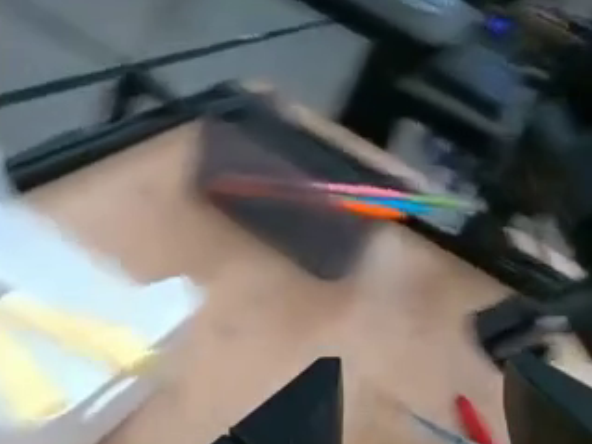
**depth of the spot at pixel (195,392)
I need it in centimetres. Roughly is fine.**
39 centimetres

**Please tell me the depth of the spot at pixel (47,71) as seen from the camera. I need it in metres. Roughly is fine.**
2.36 metres

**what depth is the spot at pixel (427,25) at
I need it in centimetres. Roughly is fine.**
100 centimetres

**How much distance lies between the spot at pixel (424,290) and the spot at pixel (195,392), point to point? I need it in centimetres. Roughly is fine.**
28 centimetres

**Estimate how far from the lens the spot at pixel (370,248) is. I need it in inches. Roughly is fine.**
24 inches

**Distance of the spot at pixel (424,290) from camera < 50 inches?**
yes

